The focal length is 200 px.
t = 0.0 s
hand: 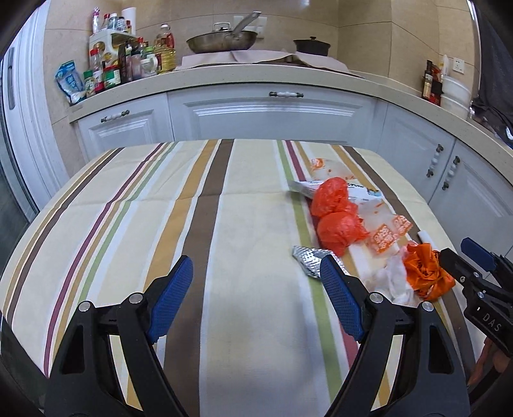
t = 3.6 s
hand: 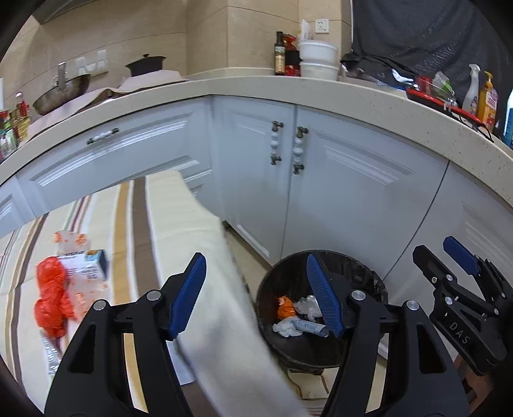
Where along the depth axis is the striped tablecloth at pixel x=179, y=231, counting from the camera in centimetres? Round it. 24 centimeters.
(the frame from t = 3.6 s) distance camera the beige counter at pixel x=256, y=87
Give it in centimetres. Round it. 43 centimeters.
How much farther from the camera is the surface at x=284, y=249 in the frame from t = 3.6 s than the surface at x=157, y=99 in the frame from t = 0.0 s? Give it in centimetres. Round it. 19 centimeters.
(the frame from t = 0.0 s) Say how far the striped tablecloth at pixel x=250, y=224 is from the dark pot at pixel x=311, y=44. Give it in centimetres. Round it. 92 centimeters.
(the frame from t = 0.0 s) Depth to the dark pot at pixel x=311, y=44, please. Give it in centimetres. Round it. 66 centimeters.
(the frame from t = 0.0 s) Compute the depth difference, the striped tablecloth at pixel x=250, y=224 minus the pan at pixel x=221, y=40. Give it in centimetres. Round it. -33 centimeters.
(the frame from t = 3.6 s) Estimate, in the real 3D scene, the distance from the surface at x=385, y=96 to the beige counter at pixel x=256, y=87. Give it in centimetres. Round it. 32 centimeters.
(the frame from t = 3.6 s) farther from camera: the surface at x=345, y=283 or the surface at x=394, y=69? The surface at x=394, y=69.
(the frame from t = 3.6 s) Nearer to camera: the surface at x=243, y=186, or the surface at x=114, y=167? The surface at x=114, y=167.
